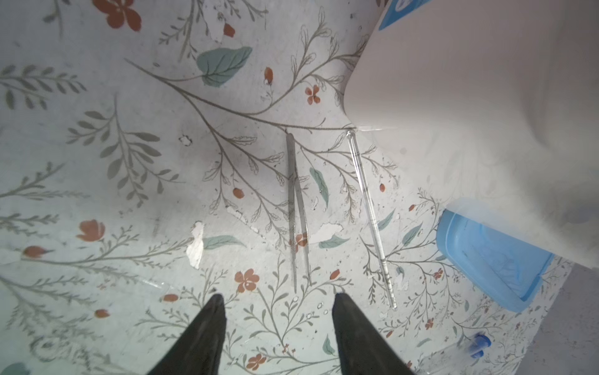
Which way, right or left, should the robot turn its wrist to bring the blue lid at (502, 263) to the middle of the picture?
right
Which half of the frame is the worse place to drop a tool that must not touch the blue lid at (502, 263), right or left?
right
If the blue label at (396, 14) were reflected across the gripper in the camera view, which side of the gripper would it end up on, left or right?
left
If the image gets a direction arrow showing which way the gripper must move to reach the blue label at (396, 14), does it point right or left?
right
